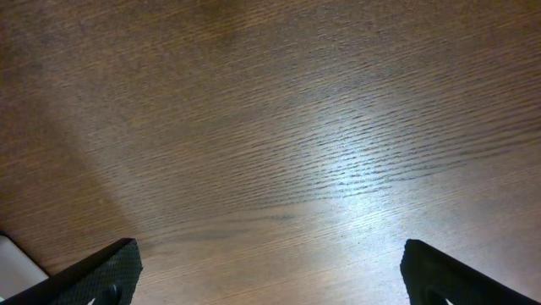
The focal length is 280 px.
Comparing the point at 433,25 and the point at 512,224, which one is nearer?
the point at 433,25

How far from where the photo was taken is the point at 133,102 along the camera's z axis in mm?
149

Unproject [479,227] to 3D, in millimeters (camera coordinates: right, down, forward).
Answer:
(189, 68, 243)

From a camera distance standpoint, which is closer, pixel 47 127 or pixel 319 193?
pixel 47 127

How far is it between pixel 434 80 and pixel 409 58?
23 millimetres

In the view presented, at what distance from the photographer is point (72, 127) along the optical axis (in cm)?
15.1

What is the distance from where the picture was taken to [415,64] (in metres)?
0.159

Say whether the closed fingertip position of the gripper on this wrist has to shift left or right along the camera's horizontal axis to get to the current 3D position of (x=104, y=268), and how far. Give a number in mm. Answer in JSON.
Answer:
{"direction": "left", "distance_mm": 45}

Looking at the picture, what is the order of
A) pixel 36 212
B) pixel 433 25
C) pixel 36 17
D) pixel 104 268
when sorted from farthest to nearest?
1. pixel 36 212
2. pixel 433 25
3. pixel 36 17
4. pixel 104 268

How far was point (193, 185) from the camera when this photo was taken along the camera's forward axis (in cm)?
18.1

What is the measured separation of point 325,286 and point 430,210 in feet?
0.381

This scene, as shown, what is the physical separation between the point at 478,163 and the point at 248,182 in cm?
17.3

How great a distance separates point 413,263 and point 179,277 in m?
0.193

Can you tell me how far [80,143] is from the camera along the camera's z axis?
0.513ft

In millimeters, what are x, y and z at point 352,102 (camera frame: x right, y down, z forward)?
(51, -30, 166)

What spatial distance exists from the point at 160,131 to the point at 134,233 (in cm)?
8.5

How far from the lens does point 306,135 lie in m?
0.173

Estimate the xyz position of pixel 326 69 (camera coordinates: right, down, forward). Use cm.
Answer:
(3.3, -4.6, 15.4)

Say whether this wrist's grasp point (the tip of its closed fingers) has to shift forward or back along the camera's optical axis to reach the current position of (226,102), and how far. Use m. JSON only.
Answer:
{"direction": "forward", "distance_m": 0.061}

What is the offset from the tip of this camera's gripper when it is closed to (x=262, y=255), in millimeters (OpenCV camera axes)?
(-4, 50, 128)

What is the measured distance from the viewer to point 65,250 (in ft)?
0.637

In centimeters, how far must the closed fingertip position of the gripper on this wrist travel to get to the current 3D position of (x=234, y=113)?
8.8

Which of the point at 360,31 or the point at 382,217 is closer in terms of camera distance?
the point at 360,31

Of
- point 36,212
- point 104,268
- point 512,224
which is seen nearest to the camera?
point 104,268

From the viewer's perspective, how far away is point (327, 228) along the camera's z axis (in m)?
0.217

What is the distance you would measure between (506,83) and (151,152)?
227 millimetres

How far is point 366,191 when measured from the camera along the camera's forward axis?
203mm
